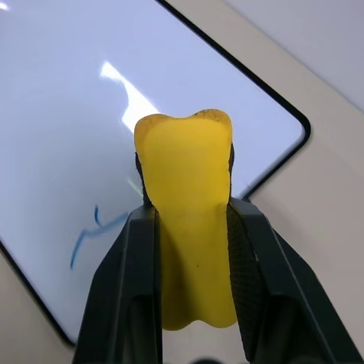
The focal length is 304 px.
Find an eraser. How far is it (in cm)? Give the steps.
Pixel: (187, 223)
Opposite edges: (182, 117), (192, 321)
Size in pixels = √((192 − 182)² + (321 − 117)²) = 204 px
Real size ≈ 6.3 cm
Depth = focal length × real size / size in pixels = 304 × 6.3 / 204 = 9.4 cm
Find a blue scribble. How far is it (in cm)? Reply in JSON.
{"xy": [89, 235], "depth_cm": 20.2}
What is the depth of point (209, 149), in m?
0.095
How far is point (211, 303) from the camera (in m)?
0.090
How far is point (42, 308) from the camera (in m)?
0.200
